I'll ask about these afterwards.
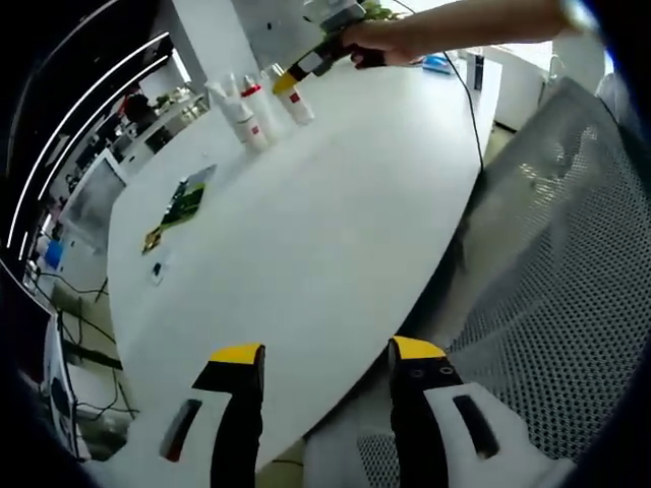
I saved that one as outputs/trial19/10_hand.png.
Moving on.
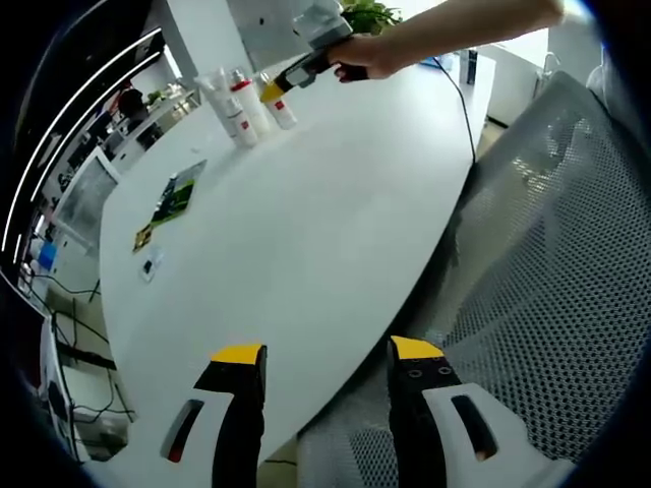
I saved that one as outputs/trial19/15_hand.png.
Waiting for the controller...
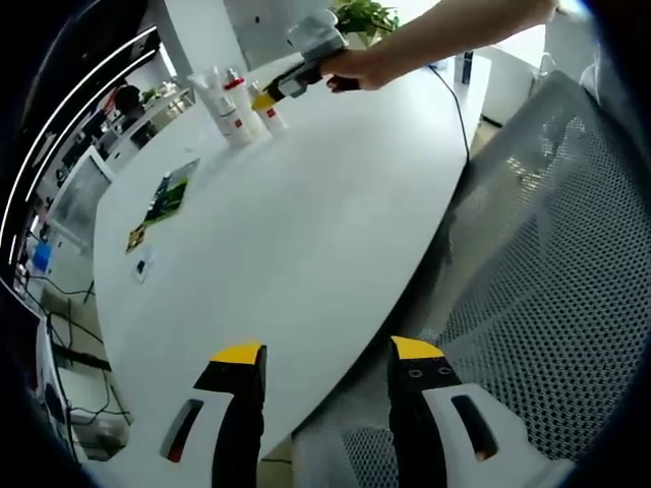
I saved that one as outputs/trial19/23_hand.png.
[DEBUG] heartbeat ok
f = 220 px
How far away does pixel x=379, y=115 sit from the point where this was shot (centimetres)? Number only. 35.6
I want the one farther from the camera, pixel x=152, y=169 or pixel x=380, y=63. pixel x=152, y=169
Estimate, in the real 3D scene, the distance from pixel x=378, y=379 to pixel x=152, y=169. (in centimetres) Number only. 74.1
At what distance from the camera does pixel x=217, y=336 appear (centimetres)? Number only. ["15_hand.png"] 20.4
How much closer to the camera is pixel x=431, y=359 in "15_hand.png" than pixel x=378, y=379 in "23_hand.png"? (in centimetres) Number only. 7.8
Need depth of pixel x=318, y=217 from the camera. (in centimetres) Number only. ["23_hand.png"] 25.4
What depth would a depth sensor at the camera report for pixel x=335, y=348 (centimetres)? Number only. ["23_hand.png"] 18.0
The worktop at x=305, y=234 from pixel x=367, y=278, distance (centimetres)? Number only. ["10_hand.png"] 9.4
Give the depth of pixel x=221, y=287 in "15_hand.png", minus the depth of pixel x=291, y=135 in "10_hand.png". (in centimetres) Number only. -17.2
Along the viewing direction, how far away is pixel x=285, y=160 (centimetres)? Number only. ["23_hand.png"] 32.2
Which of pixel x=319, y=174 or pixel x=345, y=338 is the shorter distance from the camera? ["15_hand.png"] pixel x=345, y=338
